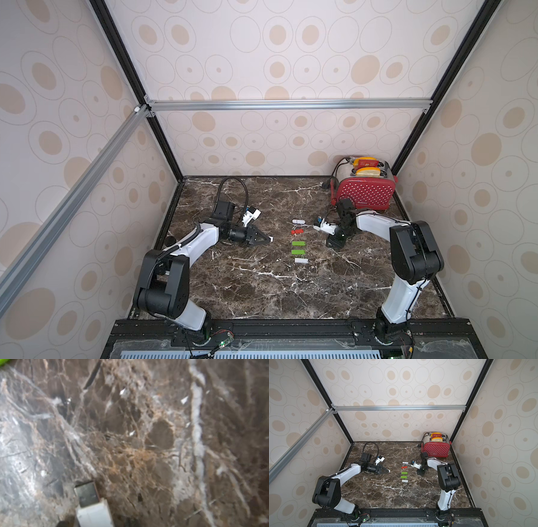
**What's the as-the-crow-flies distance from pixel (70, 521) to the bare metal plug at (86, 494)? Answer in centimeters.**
2.1 centimeters

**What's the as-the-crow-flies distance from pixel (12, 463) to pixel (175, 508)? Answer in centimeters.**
10.0 centimeters

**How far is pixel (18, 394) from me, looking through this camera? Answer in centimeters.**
7.6 centimeters

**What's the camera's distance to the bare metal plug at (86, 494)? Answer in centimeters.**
9.1 centimeters

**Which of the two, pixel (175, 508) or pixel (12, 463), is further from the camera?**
pixel (175, 508)

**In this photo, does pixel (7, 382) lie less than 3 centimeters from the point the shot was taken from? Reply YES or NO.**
NO

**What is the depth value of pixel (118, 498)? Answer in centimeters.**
9.7 centimeters

